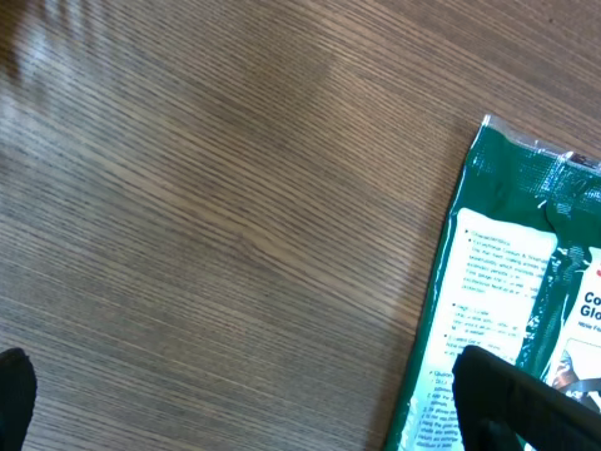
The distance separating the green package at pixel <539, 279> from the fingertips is 183 mm.
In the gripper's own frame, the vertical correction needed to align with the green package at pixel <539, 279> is 41 mm down.
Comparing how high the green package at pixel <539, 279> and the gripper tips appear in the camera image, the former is higher.
